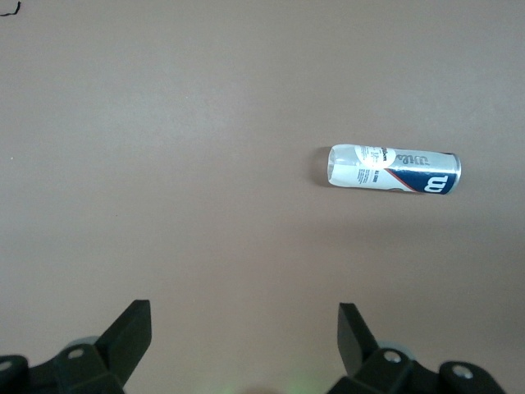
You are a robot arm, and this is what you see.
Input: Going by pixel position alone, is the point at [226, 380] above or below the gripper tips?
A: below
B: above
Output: A
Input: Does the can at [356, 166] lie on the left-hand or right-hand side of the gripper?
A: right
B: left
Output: A
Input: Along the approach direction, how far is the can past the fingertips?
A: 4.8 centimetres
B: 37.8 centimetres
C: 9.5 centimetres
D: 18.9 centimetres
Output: B
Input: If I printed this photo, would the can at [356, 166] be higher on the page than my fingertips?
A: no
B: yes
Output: B
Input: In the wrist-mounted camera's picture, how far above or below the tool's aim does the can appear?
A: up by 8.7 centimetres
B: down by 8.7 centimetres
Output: A
